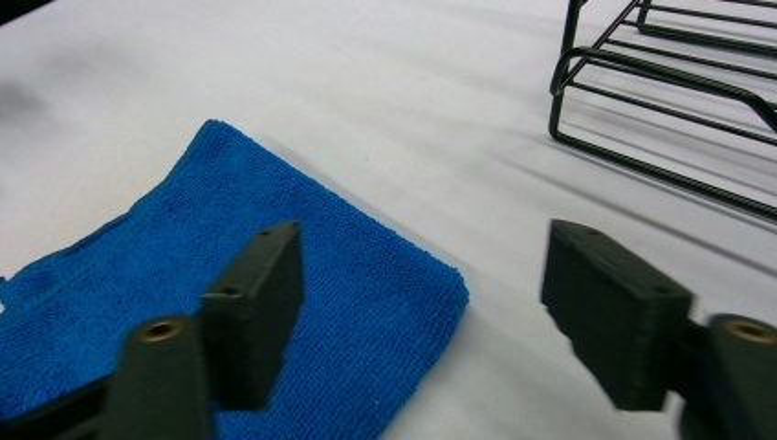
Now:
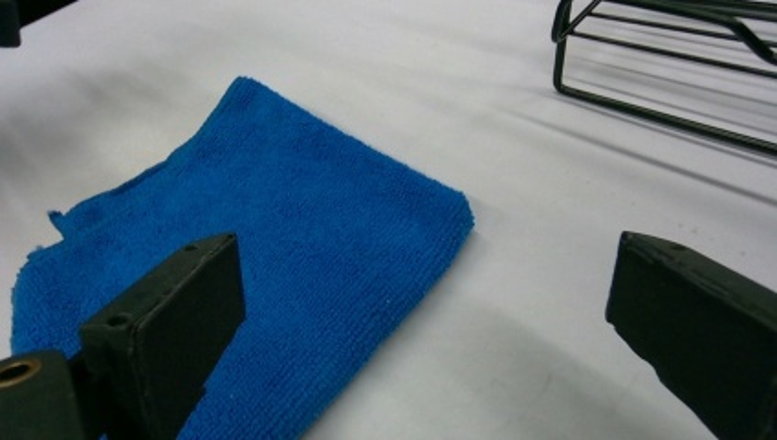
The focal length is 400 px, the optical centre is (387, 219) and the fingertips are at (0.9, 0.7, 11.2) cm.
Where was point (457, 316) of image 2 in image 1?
[453, 408]
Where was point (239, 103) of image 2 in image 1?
[209, 150]
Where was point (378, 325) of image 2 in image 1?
[366, 431]
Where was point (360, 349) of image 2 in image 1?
out of view
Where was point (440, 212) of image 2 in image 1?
[432, 292]
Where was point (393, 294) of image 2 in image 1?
[381, 392]
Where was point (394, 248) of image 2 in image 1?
[383, 333]
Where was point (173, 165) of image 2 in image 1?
[135, 220]
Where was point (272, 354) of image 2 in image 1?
out of view
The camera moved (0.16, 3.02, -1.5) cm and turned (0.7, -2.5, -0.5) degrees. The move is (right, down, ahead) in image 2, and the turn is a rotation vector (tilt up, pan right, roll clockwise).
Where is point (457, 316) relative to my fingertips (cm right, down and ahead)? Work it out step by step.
Same point in image 1: (453, 408)
Lens distortion: small
With the camera's turn undone = (453, 408) rotated by (-0.7, 2.5, 0.5) degrees = (470, 416)
Parallax in y = 416 - 316 = 100 px
Pixels from centre = 416 - 219 = 197 px
Depth = (focal length · move down - pixels from centre · move ahead) / parallax = (400 · 3.02 - 197 · (-1.5)) / 100 = (1208 - (-295.5)) / 100 = 1503.5 / 100 = 15.0 cm
Right of the camera = (x - centre x) · depth / focal length = (457 - 387) · 15.0 / 400 = 2.6 cm
Down from the camera = (y - centre y) · depth / focal length = (316 - 219) · 15.0 / 400 = 3.6 cm
Offset = (right, down, depth) - fingertips = (2.6, 3.6, 15.0) - (0.9, 0.7, 11.2) = (1.7, 2.9, 3.8) cm
Between the fingers? no
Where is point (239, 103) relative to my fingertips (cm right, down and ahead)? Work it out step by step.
Same point in image 1: (209, 150)
Lens distortion: small
With the camera's turn undone = (209, 150) rotated by (-0.7, 2.5, 0.5) degrees = (230, 155)
Parallax in y = 155 - 103 = 52 px
Pixels from centre = 155 - 219 = -64 px
Depth = (focal length · move down - pixels from centre · move ahead) / parallax = (400 · 3.02 - (-64) · (-1.5)) / 52 = (1208 - 96) / 52 = 1112 / 52 = 21.4 cm
Right of the camera = (x - centre x) · depth / focal length = (239 - 387) · 21.4 / 400 = -7.9 cm
Down from the camera = (y - centre y) · depth / focal length = (103 - 219) · 21.4 / 400 = -6.2 cm
Offset = (right, down, depth) - fingertips = (-7.9, -6.2, 21.4) - (0.9, 0.7, 11.2) = (-8.8, -6.9, 10.2) cm
Between the fingers? no
